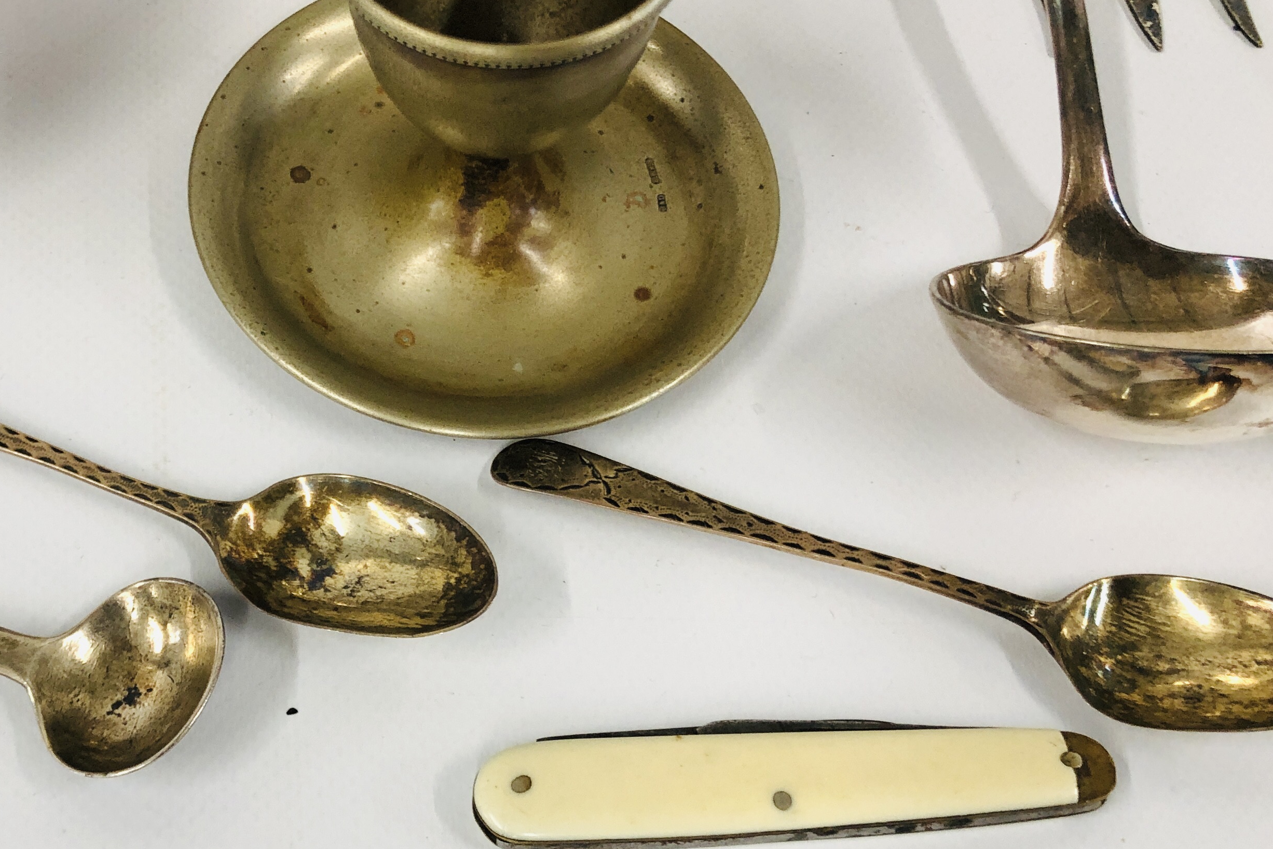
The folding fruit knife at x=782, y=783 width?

0.014 m

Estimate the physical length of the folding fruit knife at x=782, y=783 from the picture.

0.079 m

